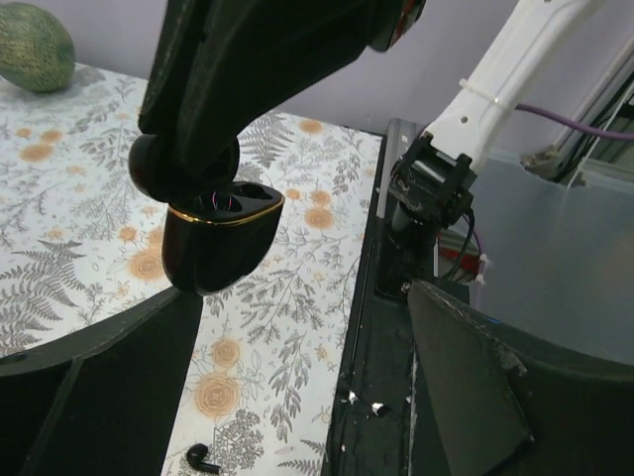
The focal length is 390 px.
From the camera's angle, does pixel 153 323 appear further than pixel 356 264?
No

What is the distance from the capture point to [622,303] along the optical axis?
0.503 m

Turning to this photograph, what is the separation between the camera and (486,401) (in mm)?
87

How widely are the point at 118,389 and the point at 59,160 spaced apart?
22.03 inches

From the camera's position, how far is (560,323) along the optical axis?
46.8 cm

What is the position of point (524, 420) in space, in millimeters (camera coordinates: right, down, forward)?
(40, 33, 72)

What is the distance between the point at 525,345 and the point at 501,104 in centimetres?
34.9

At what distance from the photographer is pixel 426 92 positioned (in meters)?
0.656

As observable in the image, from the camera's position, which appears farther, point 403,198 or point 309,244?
point 309,244

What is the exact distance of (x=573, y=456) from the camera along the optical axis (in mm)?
63

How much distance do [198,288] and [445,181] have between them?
333mm

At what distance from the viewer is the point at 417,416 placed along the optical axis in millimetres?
370

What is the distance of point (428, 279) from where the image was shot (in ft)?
1.575

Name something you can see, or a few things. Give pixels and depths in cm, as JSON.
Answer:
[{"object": "open charging case", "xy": [220, 243], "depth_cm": 11.2}]

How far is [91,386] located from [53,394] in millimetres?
12

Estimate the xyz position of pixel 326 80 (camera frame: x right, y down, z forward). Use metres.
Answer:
(0.030, -0.280, 0.676)

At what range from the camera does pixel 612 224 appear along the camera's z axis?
0.606m

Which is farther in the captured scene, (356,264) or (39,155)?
(39,155)
